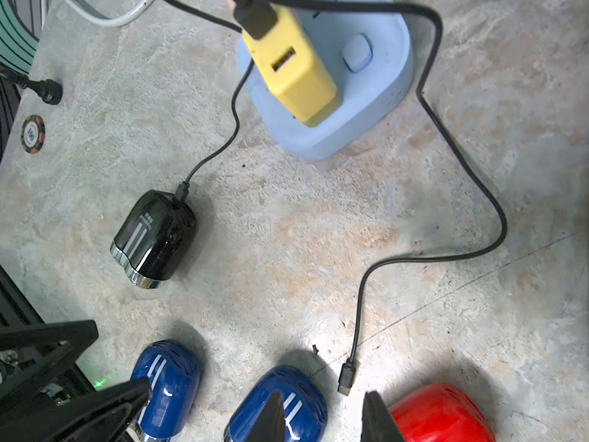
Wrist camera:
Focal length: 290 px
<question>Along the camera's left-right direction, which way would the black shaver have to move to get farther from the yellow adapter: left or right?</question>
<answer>Left.</answer>
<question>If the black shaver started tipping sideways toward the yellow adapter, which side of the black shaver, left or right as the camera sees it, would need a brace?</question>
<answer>Right.</answer>
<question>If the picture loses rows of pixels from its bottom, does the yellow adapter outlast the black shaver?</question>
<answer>Yes.</answer>
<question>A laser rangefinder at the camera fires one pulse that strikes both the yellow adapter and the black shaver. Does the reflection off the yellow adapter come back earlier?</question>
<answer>Yes.</answer>
